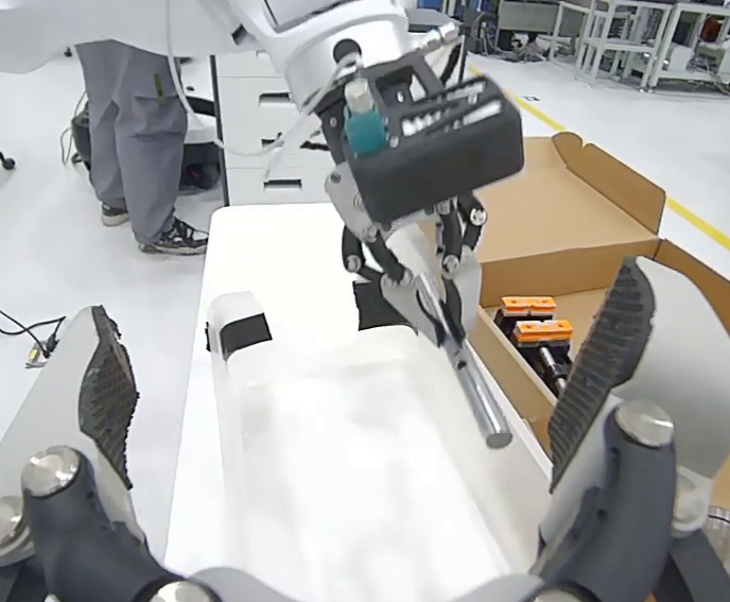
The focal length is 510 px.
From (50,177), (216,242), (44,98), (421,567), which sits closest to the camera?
(421,567)

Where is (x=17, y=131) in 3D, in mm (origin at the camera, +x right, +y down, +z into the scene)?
(-1970, -953, 2844)

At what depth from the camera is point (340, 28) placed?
0.253m

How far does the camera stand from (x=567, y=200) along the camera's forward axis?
692 mm

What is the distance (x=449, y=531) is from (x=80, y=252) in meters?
1.935

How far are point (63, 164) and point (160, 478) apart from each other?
2.002 meters

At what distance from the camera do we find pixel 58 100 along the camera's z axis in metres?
3.296

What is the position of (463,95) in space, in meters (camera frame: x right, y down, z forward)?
(0.036, -0.079, 0.192)

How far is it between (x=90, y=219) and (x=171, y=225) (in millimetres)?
408

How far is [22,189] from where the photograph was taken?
2295mm

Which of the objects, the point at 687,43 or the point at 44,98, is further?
the point at 687,43

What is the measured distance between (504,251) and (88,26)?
0.443 metres

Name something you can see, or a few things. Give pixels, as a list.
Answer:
- rod (476, 395)
- person (132, 113)

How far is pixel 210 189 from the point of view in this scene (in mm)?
2379

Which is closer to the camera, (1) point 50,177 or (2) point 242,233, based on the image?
(2) point 242,233

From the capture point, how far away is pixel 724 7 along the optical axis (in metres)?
4.191

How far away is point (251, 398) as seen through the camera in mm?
478

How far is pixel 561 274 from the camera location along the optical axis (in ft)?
2.005
